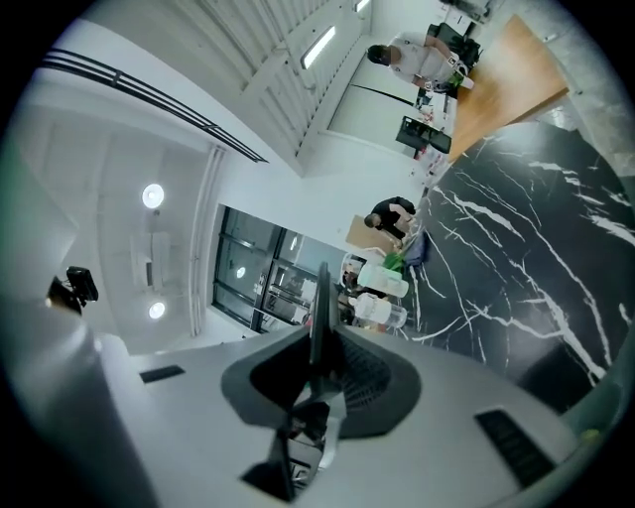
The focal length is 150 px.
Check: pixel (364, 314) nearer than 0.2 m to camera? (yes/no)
No
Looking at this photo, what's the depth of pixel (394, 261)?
0.63 m
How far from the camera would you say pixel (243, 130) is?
1.34 m
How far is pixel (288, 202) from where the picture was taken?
3.21 m
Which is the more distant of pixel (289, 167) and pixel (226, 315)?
Pixel (226, 315)
